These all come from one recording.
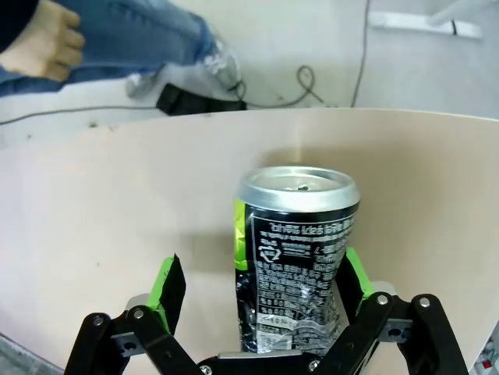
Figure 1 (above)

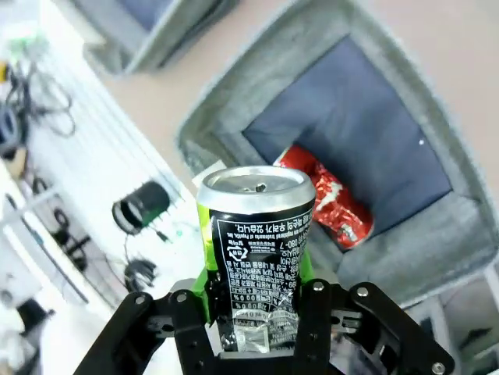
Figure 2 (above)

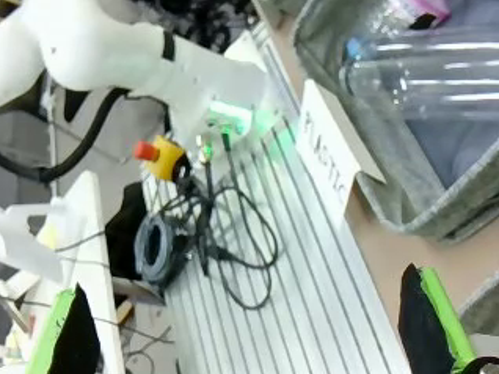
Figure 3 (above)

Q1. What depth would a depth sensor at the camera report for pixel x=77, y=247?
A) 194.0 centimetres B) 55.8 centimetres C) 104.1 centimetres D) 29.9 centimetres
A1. C) 104.1 centimetres

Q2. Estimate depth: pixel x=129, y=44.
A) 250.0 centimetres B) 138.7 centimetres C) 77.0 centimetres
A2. C) 77.0 centimetres

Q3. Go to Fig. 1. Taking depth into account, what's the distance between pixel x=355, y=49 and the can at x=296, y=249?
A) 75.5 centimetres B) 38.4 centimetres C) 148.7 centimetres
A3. A) 75.5 centimetres

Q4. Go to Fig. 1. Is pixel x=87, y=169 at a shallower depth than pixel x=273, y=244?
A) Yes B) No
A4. B) No

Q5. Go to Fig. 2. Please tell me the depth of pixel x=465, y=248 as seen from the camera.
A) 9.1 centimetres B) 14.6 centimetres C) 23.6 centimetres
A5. C) 23.6 centimetres

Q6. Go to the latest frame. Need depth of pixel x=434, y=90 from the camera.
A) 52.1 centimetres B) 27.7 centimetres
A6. A) 52.1 centimetres

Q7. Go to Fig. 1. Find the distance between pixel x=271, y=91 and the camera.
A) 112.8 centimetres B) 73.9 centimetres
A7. B) 73.9 centimetres

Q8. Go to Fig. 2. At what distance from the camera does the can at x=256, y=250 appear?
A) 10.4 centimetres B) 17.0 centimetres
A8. A) 10.4 centimetres

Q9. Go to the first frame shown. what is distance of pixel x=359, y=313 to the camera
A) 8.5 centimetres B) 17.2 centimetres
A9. A) 8.5 centimetres

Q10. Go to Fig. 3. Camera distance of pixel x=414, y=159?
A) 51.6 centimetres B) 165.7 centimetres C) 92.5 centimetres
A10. A) 51.6 centimetres

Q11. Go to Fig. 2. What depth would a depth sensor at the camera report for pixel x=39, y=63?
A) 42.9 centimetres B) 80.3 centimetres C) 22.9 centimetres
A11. A) 42.9 centimetres

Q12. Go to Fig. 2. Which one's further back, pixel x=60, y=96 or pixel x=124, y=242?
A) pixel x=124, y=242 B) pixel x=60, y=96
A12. A) pixel x=124, y=242

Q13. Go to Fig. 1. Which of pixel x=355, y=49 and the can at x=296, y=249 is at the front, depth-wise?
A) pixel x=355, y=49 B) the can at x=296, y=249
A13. B) the can at x=296, y=249

